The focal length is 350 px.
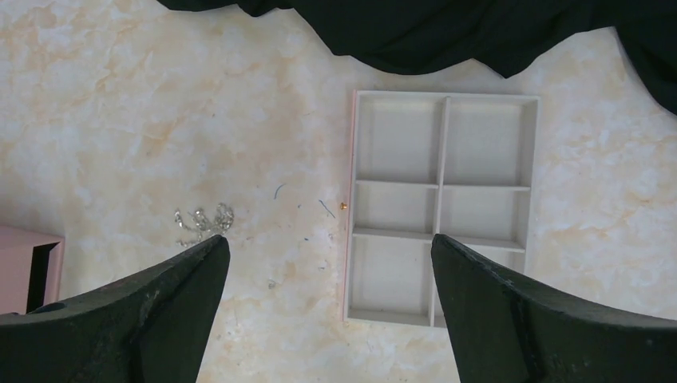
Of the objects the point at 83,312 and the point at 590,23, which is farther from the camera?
the point at 590,23

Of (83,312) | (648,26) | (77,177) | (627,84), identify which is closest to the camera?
(83,312)

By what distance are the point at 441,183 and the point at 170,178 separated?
287 mm

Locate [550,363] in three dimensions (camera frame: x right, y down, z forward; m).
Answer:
(0.042, 0.034, 0.067)

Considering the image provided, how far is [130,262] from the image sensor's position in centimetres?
39.1

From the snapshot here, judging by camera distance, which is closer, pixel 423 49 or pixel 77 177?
pixel 423 49

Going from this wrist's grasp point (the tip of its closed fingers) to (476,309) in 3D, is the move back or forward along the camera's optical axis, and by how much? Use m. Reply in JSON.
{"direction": "back", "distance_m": 0.046}

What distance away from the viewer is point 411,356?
1.156ft

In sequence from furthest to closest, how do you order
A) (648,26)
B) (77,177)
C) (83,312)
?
1. (77,177)
2. (648,26)
3. (83,312)

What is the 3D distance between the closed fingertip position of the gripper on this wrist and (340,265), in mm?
216

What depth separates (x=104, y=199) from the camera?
1.286 feet

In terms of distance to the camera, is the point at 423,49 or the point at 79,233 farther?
the point at 79,233

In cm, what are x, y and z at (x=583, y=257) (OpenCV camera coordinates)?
(23.4, 6.1, 32.6)

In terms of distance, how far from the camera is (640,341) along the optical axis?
0.157 ft

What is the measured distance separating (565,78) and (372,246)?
9.63 inches

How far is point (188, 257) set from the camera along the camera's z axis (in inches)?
4.35

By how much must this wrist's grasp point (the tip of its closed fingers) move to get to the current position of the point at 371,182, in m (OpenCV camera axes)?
(0.035, -0.031, 0.182)

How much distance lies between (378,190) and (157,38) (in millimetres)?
294

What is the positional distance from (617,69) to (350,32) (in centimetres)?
25.0

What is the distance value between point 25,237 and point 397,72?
43.8 centimetres

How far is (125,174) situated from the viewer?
1.271 ft

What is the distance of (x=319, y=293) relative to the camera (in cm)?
36.3

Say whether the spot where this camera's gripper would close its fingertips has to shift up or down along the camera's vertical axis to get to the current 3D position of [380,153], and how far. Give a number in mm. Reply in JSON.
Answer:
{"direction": "up", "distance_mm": 60}

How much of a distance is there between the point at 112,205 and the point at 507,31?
1.449ft

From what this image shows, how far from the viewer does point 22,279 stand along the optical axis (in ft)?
1.18

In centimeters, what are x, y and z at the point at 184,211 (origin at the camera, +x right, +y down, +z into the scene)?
(-17.1, 1.9, 38.0)

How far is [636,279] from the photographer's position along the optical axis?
321 mm
